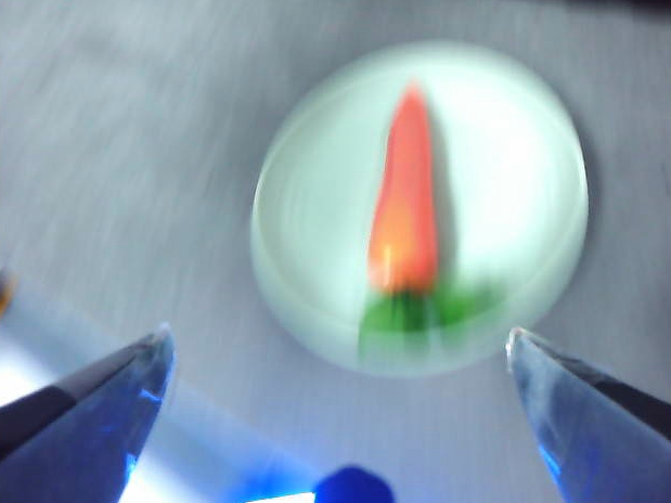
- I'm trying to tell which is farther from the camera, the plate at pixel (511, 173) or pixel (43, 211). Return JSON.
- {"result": "pixel (43, 211)"}
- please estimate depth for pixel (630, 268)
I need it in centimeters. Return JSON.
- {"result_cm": 25.6}
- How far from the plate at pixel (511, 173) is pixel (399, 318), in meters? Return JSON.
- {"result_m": 0.112}
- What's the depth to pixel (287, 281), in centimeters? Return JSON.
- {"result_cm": 32.8}
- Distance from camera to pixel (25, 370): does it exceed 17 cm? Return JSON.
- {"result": true}
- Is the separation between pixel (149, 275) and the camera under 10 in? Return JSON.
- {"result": false}
